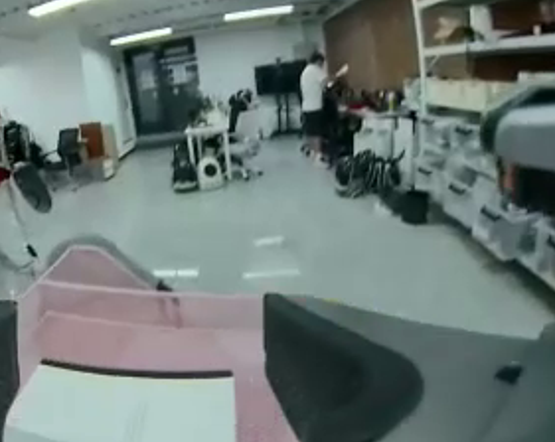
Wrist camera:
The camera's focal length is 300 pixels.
camera depth of the spot at pixel (287, 214): 3.16 meters
the spot at pixel (376, 135) z distance from camera: 3.82 meters
nearest to cam (the spot at pixel (186, 42)|the spot at pixel (68, 0)): the spot at pixel (68, 0)
distance the spot at pixel (60, 170) to the spot at pixel (287, 214): 3.70 meters
farther object (the spot at pixel (107, 231) | the spot at pixel (60, 170)): the spot at pixel (60, 170)
the spot at pixel (133, 231) depth estimate: 2.71 meters
straight-line distance the spot at pixel (133, 231) to the spot at pixel (376, 135): 3.08 meters
